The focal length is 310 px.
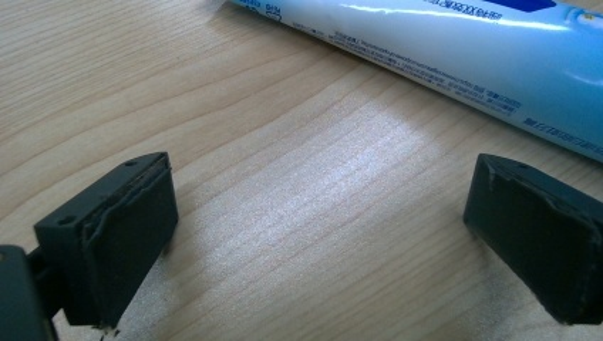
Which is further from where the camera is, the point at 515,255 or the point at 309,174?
the point at 309,174

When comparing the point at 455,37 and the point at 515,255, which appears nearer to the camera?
the point at 515,255

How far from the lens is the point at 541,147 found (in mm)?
111

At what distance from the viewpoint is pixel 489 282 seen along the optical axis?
0.303ft

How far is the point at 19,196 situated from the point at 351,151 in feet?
0.363

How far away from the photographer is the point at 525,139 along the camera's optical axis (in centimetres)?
11.2

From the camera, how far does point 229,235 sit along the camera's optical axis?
0.316 feet

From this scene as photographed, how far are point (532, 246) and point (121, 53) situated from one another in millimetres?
150

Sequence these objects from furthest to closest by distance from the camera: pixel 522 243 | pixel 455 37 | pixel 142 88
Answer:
pixel 142 88 > pixel 455 37 > pixel 522 243

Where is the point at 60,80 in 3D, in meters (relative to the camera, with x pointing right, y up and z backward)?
(-0.093, 0.035, -0.117)

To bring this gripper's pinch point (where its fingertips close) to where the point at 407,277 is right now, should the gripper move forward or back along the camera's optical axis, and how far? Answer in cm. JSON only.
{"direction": "back", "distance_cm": 1.9}

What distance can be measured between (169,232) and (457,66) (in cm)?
10.4

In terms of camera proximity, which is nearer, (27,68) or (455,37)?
(455,37)

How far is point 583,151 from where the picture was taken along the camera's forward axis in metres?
0.099

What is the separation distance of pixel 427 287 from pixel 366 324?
21 millimetres

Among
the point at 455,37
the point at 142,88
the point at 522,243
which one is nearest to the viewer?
the point at 522,243

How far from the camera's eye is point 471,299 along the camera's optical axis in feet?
0.297

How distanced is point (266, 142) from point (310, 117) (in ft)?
0.062

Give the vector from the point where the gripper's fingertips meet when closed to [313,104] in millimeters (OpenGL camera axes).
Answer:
(-5, 27, -4)

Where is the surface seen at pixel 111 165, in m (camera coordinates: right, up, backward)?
(-0.065, 0.002, -0.104)

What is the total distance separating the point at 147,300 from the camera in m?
0.088

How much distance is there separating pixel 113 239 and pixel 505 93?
115mm

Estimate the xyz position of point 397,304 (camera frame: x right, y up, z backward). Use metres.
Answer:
(0.028, -0.039, -0.089)

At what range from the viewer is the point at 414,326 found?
3.44 inches

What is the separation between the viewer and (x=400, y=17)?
0.330ft

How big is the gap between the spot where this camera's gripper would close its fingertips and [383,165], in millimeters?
19

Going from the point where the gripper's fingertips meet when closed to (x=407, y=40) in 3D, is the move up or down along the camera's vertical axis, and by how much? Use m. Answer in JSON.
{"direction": "up", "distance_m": 0.045}
